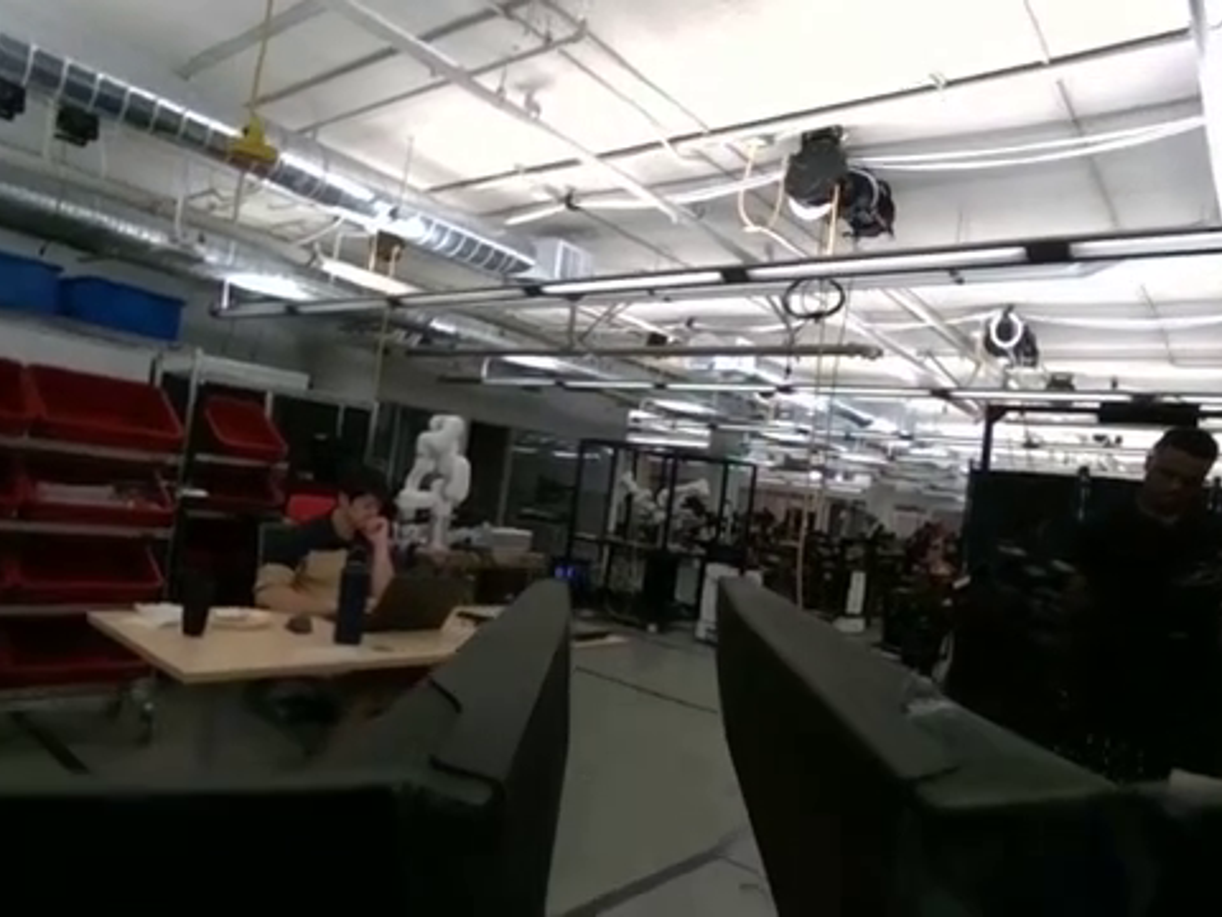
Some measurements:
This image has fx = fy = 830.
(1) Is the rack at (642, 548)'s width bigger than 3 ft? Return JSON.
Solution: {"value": true}
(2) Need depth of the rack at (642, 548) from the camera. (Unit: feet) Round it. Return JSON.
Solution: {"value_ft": 19}
